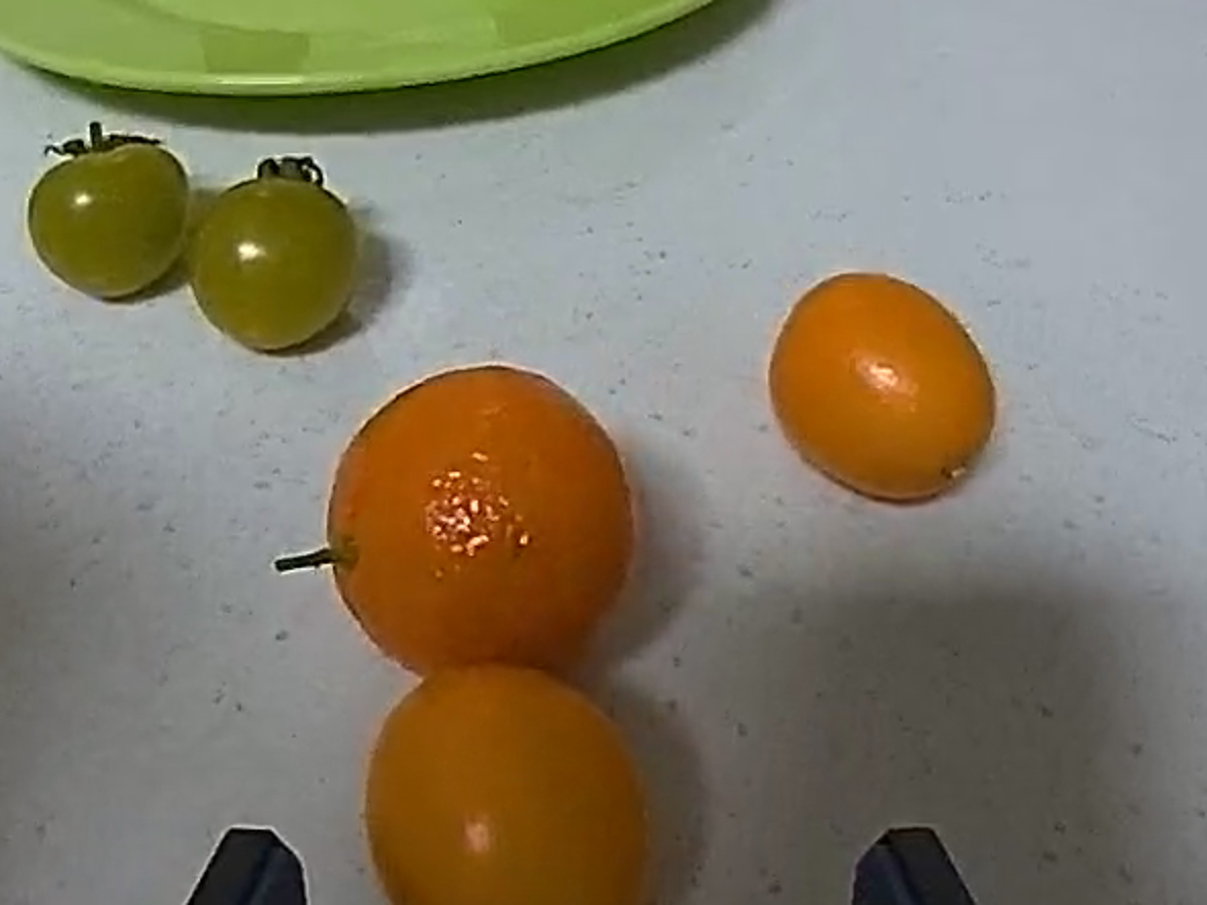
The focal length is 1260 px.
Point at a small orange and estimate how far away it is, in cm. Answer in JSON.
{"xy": [505, 824], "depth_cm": 13.1}
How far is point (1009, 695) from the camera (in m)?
0.18
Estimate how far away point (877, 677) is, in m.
0.18
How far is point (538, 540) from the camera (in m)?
0.15
